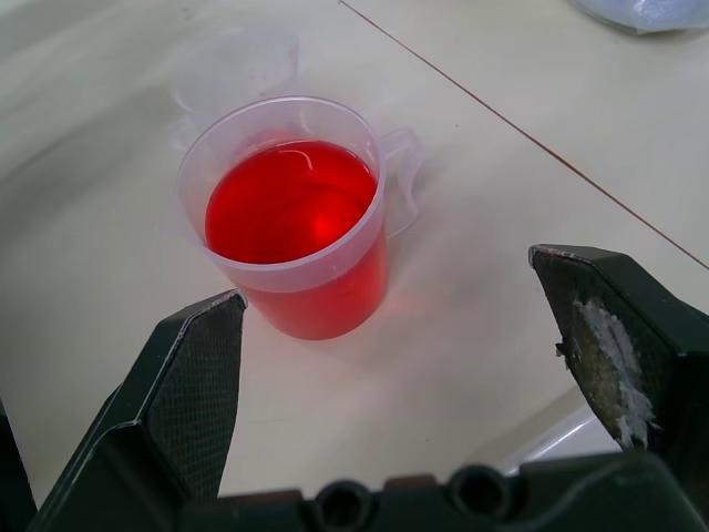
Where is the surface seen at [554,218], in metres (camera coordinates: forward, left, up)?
(0.257, -0.121, 0.027)

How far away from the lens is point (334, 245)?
0.157m

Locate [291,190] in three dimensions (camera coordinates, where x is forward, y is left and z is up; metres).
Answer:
(0.218, 0.029, 0.037)

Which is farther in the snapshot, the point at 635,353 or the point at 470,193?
the point at 470,193

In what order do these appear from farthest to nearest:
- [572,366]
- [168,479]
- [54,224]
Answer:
[54,224] > [572,366] > [168,479]

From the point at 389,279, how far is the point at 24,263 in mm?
236

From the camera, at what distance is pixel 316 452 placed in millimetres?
206

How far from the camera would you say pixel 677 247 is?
245 millimetres

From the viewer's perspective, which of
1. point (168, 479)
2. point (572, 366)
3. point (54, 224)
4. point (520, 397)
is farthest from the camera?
point (54, 224)

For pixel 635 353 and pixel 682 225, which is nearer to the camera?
pixel 635 353

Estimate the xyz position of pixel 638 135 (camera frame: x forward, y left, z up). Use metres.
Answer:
(0.281, -0.187, 0.084)

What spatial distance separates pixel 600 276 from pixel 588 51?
326mm

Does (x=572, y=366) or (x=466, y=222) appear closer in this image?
(x=572, y=366)

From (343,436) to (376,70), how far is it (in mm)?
257

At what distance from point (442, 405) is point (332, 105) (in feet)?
0.491

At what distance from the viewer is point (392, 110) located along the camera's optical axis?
30.4 cm

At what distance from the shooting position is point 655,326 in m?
0.062

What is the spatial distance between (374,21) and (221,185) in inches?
9.05

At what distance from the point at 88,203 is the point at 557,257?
31.2 centimetres

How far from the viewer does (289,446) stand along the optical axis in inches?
8.19

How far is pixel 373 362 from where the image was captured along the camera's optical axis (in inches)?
8.83

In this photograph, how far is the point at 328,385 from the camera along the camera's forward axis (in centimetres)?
22.0

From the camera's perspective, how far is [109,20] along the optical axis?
0.396 meters
